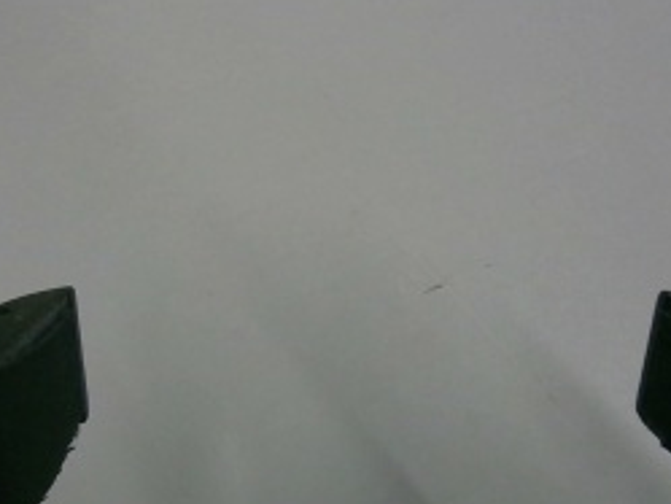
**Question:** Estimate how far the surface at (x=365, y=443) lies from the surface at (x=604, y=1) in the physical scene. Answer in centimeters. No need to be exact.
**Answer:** 25 cm

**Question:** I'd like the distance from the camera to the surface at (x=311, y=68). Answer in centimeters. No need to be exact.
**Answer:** 24 cm

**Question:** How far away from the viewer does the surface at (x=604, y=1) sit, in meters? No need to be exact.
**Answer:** 0.29 m

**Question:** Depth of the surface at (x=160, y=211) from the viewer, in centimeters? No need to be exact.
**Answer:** 19 cm

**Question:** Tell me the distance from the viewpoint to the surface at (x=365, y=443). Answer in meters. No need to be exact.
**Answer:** 0.15 m

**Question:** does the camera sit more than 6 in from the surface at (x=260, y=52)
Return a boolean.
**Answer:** true

